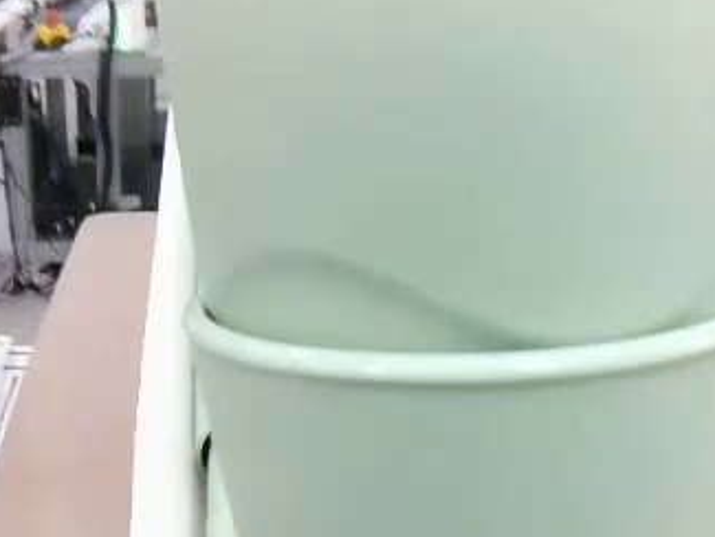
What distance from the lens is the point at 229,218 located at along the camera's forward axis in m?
0.080

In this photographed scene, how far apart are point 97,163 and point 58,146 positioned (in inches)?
6.96

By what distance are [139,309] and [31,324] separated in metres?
1.674

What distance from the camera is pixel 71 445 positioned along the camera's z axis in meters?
0.615

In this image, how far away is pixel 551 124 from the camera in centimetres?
6.6

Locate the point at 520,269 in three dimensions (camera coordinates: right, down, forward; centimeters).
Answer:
(1.5, 0.0, 7.0)

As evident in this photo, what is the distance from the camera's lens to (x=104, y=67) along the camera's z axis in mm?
2113

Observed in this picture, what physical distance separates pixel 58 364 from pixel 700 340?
715 mm

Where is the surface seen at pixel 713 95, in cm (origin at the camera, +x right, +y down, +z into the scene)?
(3.4, -1.7, 6.9)

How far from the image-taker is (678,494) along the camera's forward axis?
2.99 inches

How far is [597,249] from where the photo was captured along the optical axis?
7.0 cm

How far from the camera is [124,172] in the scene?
274.9cm

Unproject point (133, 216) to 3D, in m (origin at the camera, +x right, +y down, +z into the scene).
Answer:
(-0.282, -0.067, 0.965)

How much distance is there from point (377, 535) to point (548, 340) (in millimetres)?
27

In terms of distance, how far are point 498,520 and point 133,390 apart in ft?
2.138

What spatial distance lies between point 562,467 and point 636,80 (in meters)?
0.037

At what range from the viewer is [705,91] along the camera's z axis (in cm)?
6.9

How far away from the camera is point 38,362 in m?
0.706
